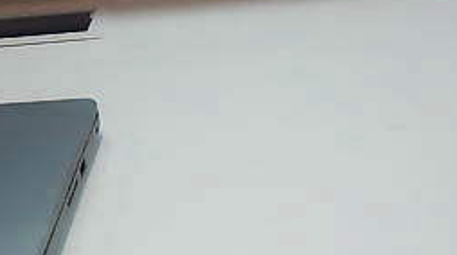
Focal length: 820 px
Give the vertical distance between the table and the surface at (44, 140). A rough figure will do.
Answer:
It's 2 cm up.
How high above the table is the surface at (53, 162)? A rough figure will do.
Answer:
Its height is 2 cm.
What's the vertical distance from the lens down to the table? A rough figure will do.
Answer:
It's 22 cm up.
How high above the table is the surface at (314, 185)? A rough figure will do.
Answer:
It's 0 cm up.
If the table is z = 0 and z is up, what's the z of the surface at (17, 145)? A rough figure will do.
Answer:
Its height is 2 cm.
